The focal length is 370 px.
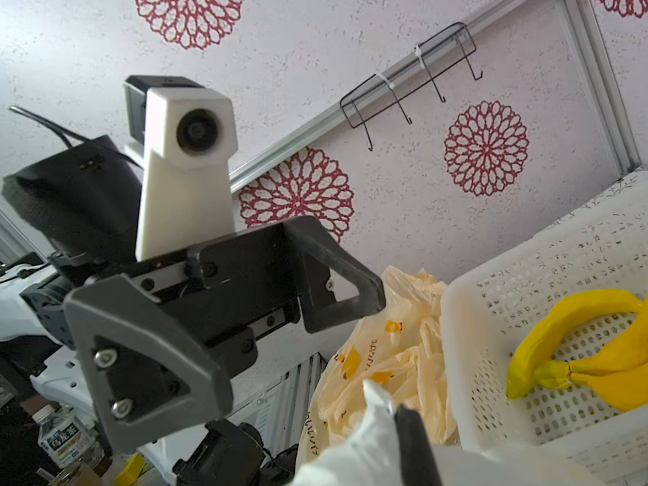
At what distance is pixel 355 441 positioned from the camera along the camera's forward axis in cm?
8.3

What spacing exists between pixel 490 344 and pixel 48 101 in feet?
2.524

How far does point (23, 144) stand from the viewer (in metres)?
0.707

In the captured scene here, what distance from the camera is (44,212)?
0.747 ft

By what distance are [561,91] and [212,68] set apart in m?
0.632

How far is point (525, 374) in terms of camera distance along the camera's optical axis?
0.390 meters

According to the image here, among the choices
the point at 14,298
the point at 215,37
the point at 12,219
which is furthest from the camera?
the point at 12,219

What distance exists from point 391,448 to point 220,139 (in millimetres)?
145

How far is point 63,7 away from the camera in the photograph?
636 mm

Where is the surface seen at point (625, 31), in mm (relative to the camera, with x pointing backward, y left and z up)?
(-502, -488, 320)

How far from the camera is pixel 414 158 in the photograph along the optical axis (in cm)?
67.7

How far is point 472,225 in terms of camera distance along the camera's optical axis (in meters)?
0.712

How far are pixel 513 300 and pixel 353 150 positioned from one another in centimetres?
37.2

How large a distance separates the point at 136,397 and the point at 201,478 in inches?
13.30

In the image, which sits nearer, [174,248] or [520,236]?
[174,248]

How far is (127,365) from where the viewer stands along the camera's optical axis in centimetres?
15.6

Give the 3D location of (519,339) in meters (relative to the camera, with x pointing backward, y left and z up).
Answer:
(-0.474, -0.270, -0.124)

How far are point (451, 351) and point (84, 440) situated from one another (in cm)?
83.2

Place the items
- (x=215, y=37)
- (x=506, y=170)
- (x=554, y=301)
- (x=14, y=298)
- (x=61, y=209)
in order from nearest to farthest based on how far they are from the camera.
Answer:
1. (x=61, y=209)
2. (x=14, y=298)
3. (x=554, y=301)
4. (x=215, y=37)
5. (x=506, y=170)

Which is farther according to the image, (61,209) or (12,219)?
(12,219)

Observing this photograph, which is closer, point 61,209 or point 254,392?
point 61,209

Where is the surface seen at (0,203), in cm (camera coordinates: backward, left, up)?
(-74.0, 53.2, 6.7)

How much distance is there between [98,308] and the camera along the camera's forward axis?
5.65 inches
